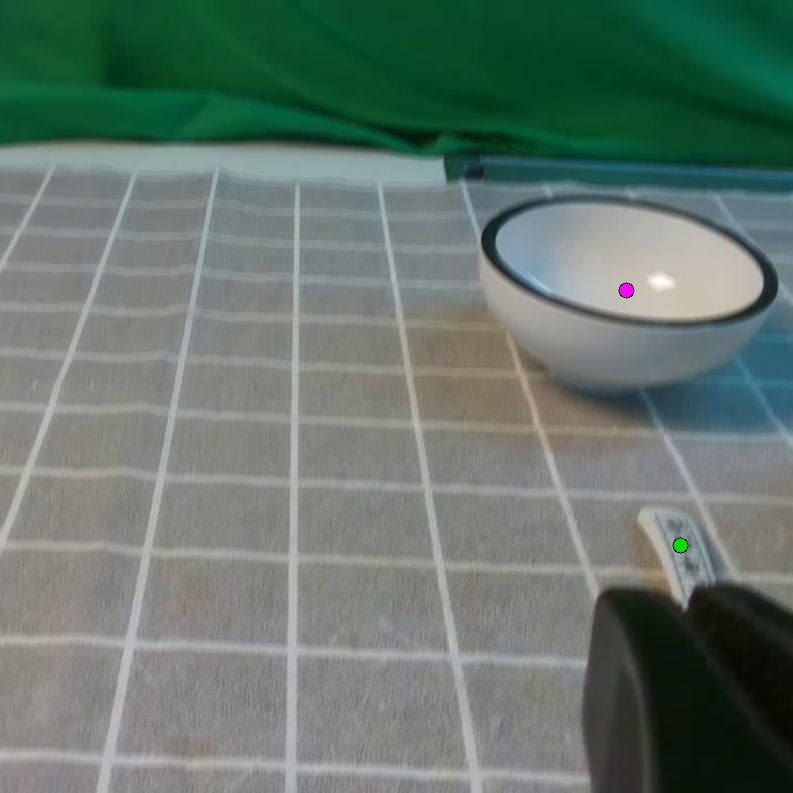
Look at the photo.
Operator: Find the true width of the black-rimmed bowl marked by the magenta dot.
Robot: 4.2 inches
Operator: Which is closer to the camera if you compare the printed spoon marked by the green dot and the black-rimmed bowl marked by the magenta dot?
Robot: the printed spoon
